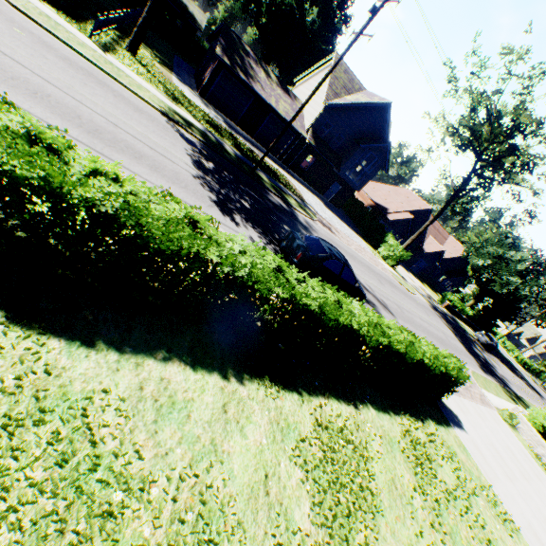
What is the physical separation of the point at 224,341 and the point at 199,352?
2.55 feet

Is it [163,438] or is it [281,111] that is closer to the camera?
[163,438]

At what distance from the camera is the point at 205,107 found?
24.5 metres

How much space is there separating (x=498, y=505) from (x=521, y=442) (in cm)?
1137

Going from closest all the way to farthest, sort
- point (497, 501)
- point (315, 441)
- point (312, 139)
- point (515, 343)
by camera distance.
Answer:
point (315, 441) < point (497, 501) < point (312, 139) < point (515, 343)

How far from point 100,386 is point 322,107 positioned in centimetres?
3210

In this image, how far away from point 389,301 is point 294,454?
16511 mm

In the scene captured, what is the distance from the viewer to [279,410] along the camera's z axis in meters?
6.19

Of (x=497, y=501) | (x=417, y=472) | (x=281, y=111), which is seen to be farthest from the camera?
(x=281, y=111)

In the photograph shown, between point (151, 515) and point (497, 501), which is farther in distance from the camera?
point (497, 501)

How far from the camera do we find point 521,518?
1051 centimetres

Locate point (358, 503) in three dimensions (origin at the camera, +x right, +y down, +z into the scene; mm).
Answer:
(1658, 4449, 5860)

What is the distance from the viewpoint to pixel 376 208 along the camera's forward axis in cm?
4120

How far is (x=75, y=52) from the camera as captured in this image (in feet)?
42.3

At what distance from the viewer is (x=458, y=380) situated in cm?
1171

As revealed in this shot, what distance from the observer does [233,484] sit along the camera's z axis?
177 inches

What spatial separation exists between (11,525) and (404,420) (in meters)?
9.84

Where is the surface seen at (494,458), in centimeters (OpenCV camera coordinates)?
(938, 783, 1285)

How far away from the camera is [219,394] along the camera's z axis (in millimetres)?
5452

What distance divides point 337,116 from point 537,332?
83.0 meters

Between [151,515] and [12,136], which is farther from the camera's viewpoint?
[12,136]

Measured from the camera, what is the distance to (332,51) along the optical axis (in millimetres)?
54016

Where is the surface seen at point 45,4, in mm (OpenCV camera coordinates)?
(-11075, -13077, 14731)
